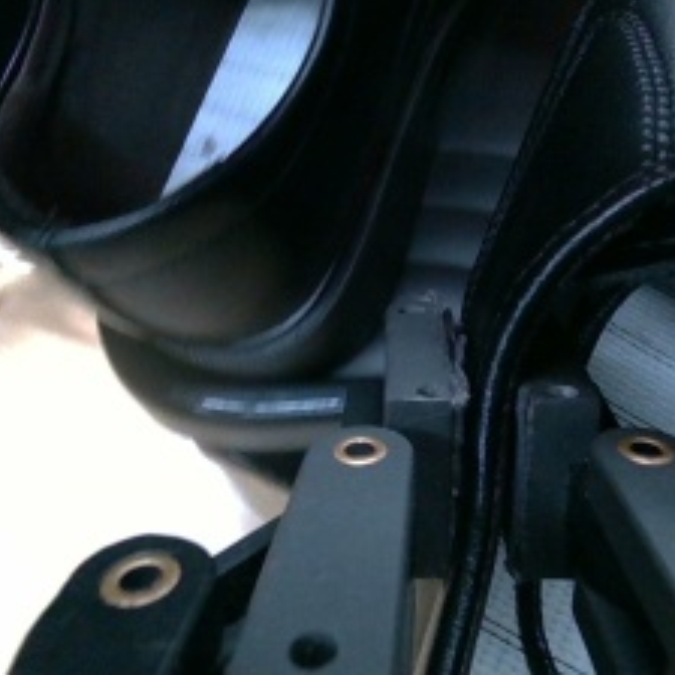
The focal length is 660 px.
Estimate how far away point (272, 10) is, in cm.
19.9
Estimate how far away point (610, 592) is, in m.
0.068
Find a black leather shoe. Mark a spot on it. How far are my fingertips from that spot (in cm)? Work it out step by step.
Where the fingertips would meet: at (463, 351), depth ~ 11.2 cm
Black leather shoe: at (233, 257), depth ~ 14.1 cm
Forward = object depth - fingertip depth = 14.1 - 11.2 = 2.9 cm
Right of the fingertips ~ -4.7 cm
Down from the fingertips ~ -1.8 cm
Total distance = sqrt(forward**2 + right**2 + down**2) = sqrt(2.9**2 + (-4.7)**2 + (-1.8)**2) = 5.8 cm
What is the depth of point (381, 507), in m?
0.064
